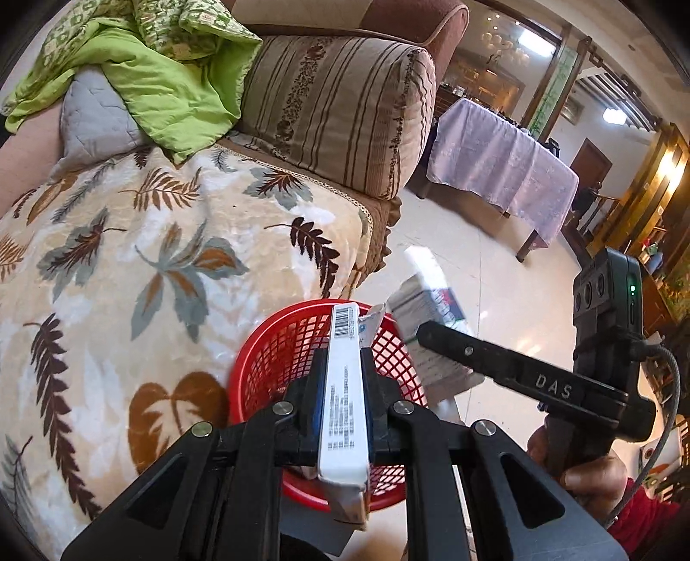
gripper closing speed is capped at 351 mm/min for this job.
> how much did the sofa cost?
can't tell from a photo
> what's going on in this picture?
a black gripper is holding a slim white box over a red plastic basket beside a sofa, with a room and a cloth-covered table in the background.
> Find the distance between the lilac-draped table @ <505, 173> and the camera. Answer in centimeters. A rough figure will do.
Approximately 133 cm
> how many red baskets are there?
just one
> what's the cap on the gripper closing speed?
it's capped at 351 mm/min.
